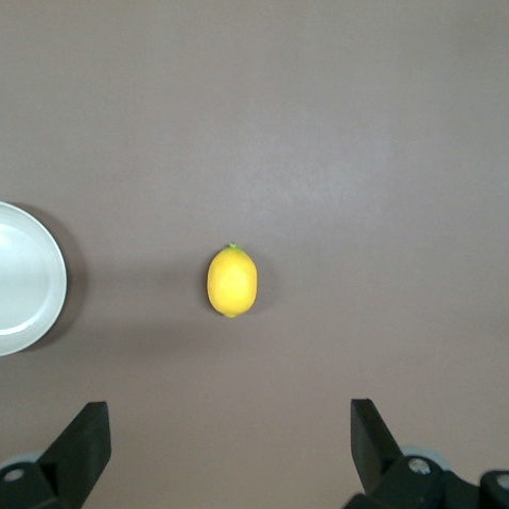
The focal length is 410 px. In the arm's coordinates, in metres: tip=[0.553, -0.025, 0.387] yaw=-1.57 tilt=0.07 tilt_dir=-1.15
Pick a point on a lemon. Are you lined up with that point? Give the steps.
Lemon: pixel (232, 282)
Spot straight below the gripper: (227, 282)
Gap right in the picture ≈ 0.006 m
Gap up in the picture ≈ 0.000 m
Picture right, in the arm's axes = (cos(yaw), sin(yaw)) = (cos(-1.57), sin(-1.57)) = (0.001, -1.000)
Picture up, in the arm's axes = (-sin(yaw), cos(yaw)) = (1.000, 0.001)
Move = gap right × picture right + gap up × picture up = 0.006 × (0.001, -1.000) + 0.000 × (1.000, 0.001) = (0.000, -0.006) m
New position = tip + move = (0.553, -0.025) + (0.000, -0.006) = (0.553, -0.031) m
Length of the move = √(0.000² + (-0.006)²) = 0.006 m
Lined up (within 0.02 m)? 0.006 < 0.02, so yes
